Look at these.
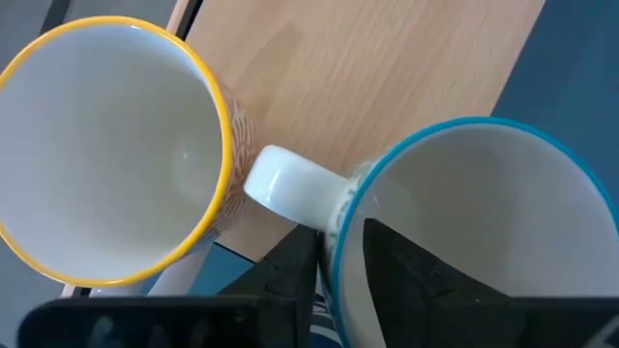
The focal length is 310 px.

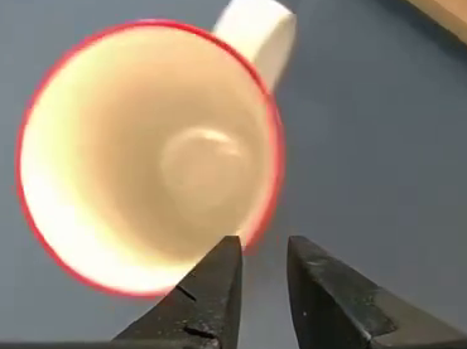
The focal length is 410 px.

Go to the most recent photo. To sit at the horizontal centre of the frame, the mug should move right.
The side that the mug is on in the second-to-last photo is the right.
